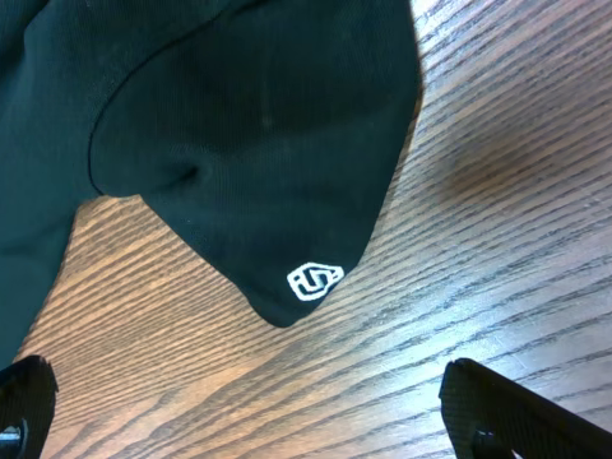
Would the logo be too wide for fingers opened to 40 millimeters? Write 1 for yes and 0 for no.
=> 0
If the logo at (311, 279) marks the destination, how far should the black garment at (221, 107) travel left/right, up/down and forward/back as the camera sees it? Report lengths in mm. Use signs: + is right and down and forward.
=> 30, 56, 1
